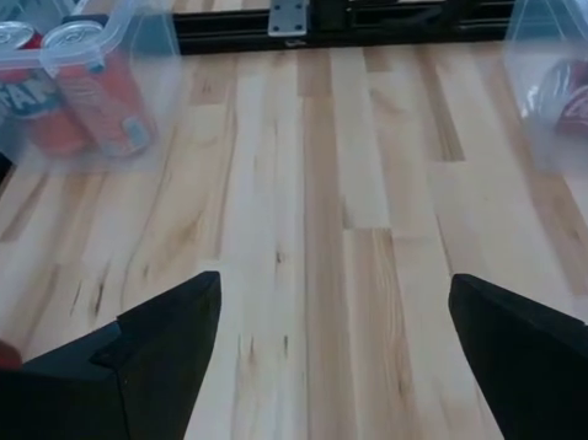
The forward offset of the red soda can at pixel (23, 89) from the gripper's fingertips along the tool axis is 25.8 cm.
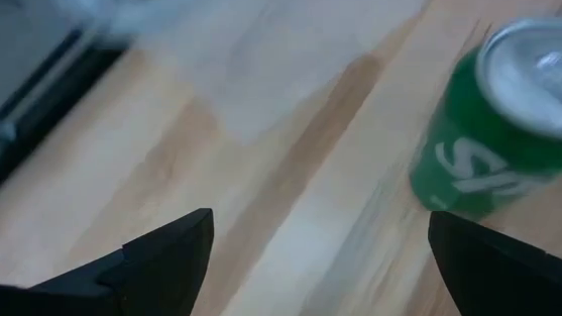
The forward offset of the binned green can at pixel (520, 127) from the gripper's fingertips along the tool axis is 1.9 cm.
